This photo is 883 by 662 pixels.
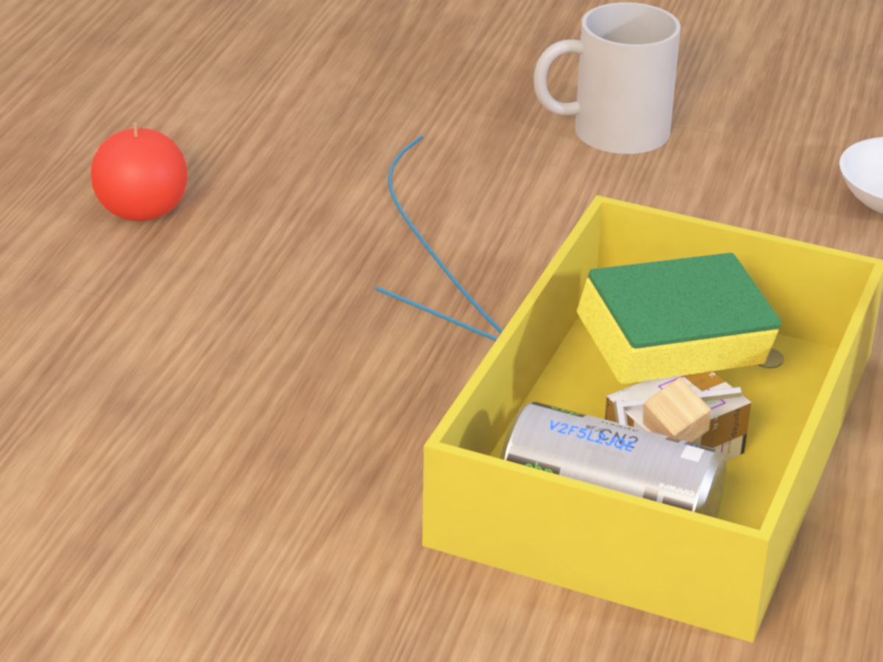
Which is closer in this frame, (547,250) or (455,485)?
(455,485)

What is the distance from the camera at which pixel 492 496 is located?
1093 mm

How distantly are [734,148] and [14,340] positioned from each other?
58.7cm

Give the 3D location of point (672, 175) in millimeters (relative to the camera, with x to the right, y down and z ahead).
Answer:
(178, -120, 1492)

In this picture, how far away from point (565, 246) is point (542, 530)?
243 millimetres

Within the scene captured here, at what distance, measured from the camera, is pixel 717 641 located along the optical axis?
107.5cm

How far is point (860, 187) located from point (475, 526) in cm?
47.9

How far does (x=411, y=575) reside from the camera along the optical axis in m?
1.115

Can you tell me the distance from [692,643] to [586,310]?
0.239 meters

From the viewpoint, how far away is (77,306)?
1.332 m

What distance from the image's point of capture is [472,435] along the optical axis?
115.5cm

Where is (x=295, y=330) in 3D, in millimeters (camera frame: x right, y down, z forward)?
(-99, 0, 1313)

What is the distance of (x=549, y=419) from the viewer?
1.125 m

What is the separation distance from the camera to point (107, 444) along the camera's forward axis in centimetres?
120.9

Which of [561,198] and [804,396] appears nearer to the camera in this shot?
[804,396]

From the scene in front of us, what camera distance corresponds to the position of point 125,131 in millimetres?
1405

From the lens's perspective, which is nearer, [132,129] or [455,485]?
[455,485]
